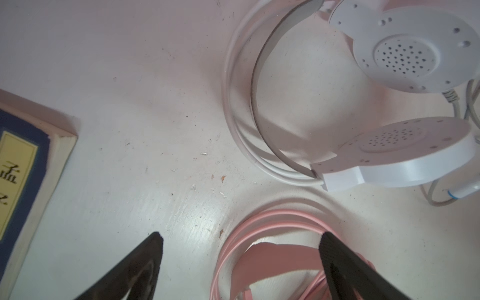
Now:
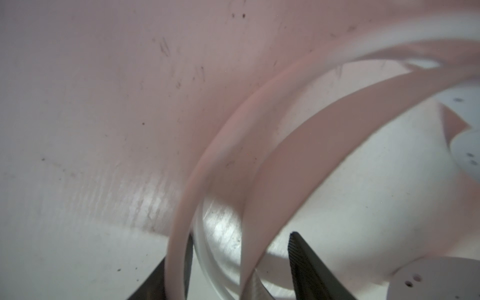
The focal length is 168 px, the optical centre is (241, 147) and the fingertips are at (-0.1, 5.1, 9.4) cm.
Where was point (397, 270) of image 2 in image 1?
[346, 143]
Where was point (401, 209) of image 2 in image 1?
[340, 98]
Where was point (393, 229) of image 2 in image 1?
[337, 111]
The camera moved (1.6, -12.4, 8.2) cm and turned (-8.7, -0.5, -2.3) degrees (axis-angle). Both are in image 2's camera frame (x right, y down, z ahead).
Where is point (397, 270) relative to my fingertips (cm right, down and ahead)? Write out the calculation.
In image 1: (346, 143)
Lens distortion: small
Without the rotation = (346, 143) rotated by (8.7, 0.5, 2.3) degrees = (350, 121)
Parallax in y = 121 − 270 = -149 px
Pixels from centre = 121 − 147 = -26 px
Depth = (focal length × move down − pixels from centre × move ahead) / parallax = (168 × (-12.4) − (-26) × 8.2) / (-149) = (-2083.2 − (-213.2)) / (-149) = -1870 / (-149) = 12.6 cm
Right of the camera ≈ 11.8 cm
Down from the camera ≈ 8.7 cm
Offset = (right, down, depth) − fingertips = (11.8, 8.7, 12.6) − (-0.1, 5.1, 9.4) = (11.9, 3.6, 3.2) cm
Would closing now pinch that exact spot? no
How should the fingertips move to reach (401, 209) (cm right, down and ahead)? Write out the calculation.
In image 1: (340, 98)
Lens distortion: small
Without the rotation = (340, 98) rotated by (8.7, 0.5, 2.3) degrees = (350, 73)
Parallax in y = 73 − 209 = -136 px
Pixels from centre = 73 − 147 = -74 px
Depth = (focal length × move down − pixels from centre × move ahead) / parallax = (168 × (-12.4) − (-74) × 8.2) / (-136) = (-2083.2 − (-606.8)) / (-136) = -1476.4 / (-136) = 10.9 cm
Right of the camera ≈ 10.5 cm
Down from the camera ≈ 3.8 cm
Offset = (right, down, depth) − fingertips = (10.5, 3.8, 10.9) − (-0.1, 5.1, 9.4) = (10.6, -1.3, 1.5) cm
Would closing now pinch that exact spot? no
